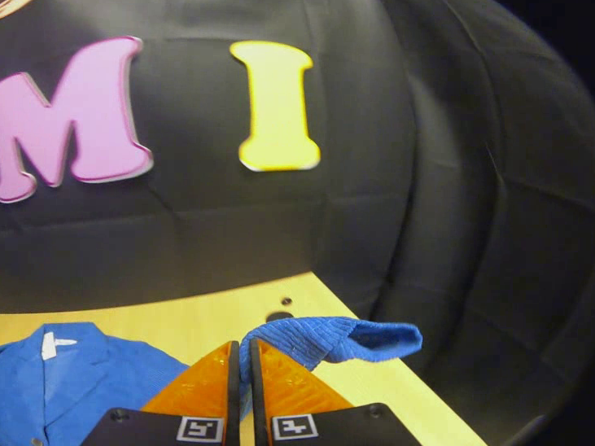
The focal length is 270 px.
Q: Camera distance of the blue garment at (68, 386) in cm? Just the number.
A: 21.5
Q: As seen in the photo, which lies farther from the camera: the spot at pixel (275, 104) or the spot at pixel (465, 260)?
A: spot at pixel (465, 260)
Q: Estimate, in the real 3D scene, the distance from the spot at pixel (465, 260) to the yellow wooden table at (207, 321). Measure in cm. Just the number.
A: 63.6
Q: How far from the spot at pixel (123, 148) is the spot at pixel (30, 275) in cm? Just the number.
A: 41.7
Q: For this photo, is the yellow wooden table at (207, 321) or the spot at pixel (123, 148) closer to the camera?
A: spot at pixel (123, 148)
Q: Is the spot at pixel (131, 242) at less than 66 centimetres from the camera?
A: Yes.
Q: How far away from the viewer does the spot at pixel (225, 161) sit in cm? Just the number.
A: 43.2
